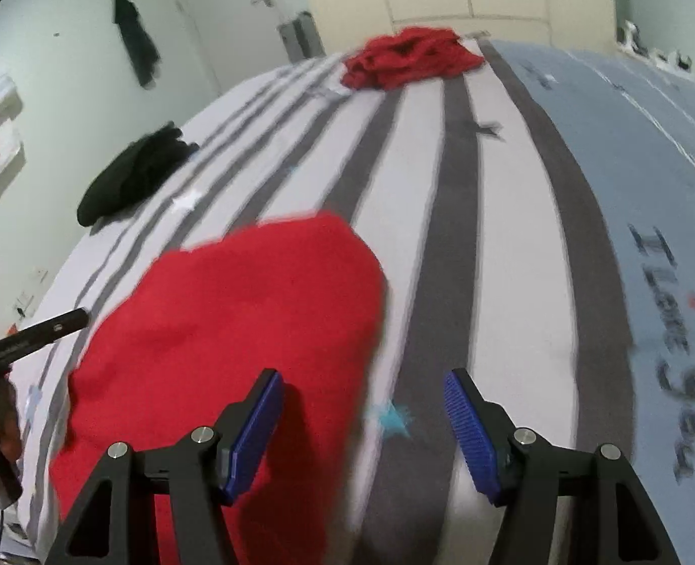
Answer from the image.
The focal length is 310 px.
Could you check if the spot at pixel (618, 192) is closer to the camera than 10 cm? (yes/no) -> No.
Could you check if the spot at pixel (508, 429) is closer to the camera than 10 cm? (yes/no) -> Yes.
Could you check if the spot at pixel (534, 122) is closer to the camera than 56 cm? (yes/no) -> Yes.
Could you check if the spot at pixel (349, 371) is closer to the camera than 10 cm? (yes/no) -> No.
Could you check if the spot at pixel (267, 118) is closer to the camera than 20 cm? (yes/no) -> No.
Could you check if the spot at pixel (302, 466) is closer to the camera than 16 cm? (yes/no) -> Yes.
